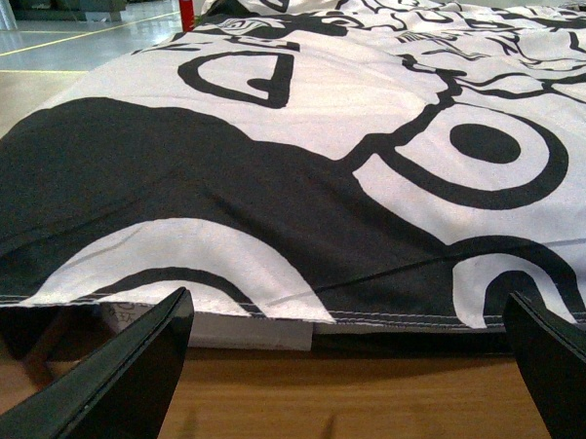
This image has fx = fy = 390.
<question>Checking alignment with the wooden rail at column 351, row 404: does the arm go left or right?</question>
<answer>right</answer>
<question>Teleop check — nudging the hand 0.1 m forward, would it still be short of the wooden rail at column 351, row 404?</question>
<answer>no</answer>
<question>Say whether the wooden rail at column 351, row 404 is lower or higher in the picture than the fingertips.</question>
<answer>lower</answer>
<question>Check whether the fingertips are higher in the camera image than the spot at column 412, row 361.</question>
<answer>yes</answer>
